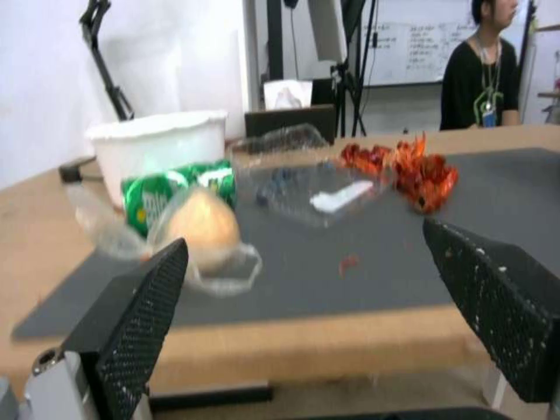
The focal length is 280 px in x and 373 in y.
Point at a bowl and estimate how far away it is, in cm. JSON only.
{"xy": [156, 143], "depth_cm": 40.0}
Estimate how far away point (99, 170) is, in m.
0.656
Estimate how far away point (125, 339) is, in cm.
7.3
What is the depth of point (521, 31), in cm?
241.0
